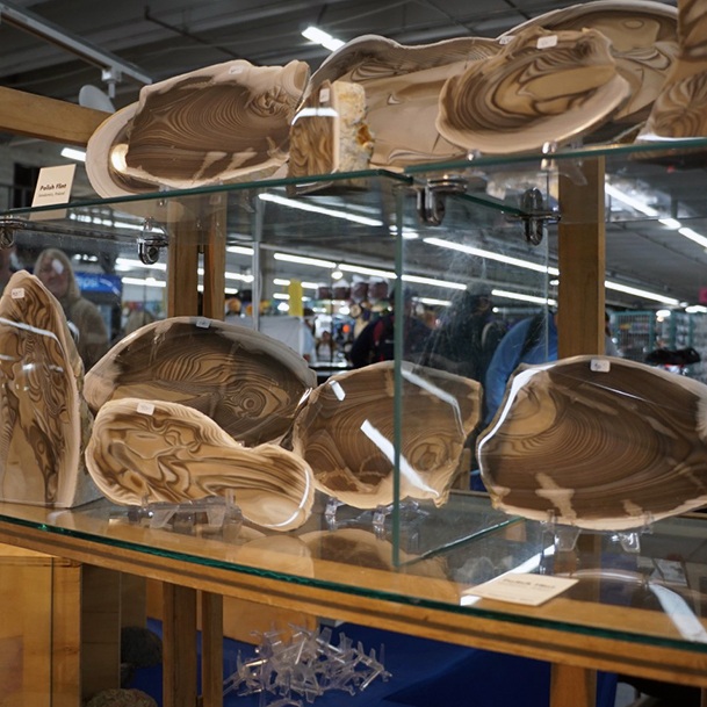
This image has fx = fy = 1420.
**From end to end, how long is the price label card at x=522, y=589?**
8.5 centimetres

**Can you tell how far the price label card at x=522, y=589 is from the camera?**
107.2 centimetres

